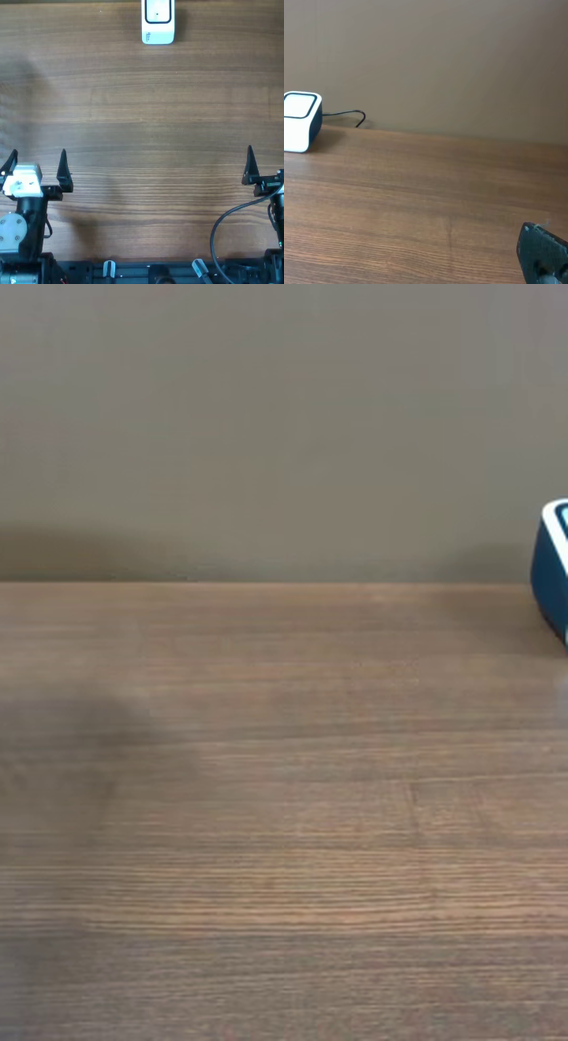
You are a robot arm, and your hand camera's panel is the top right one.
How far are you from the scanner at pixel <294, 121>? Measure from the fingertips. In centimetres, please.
45
